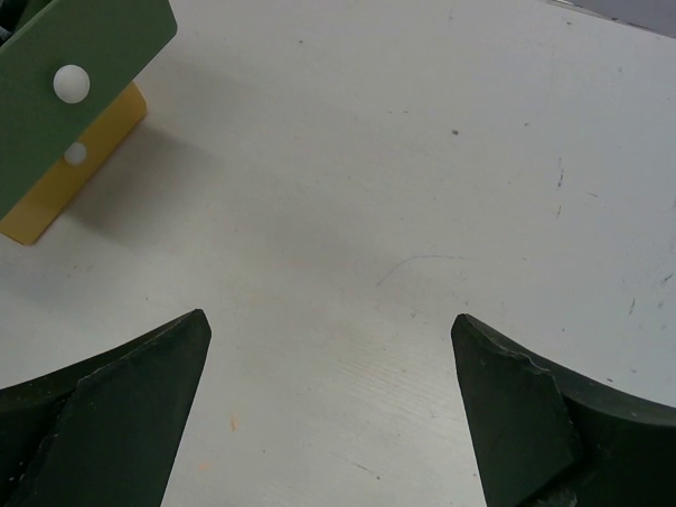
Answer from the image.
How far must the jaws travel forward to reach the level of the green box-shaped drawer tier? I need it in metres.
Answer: 0.192 m
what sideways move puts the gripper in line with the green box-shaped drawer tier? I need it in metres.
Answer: 0.138 m to the left
